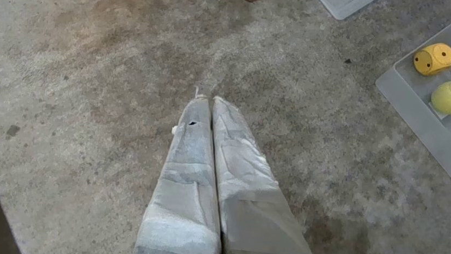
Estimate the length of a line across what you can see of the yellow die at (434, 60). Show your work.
True span ≈ 5.6 cm
Opposite edges: (428, 45), (439, 72)
Span in pixels = √((439 - 428)² + (72 - 45)²) = 29 px
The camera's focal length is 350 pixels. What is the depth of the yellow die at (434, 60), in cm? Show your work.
Distance = focal length · true span / span in pixels = 350 · 5.6 / 29 = 67.6 cm
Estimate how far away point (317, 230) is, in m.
0.649
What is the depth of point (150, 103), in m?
0.685
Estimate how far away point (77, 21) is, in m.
0.717
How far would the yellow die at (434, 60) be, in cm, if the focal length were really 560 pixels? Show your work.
Distance = focal length · true span / span in pixels = 560 · 5.6 / 29 = 108.1 cm
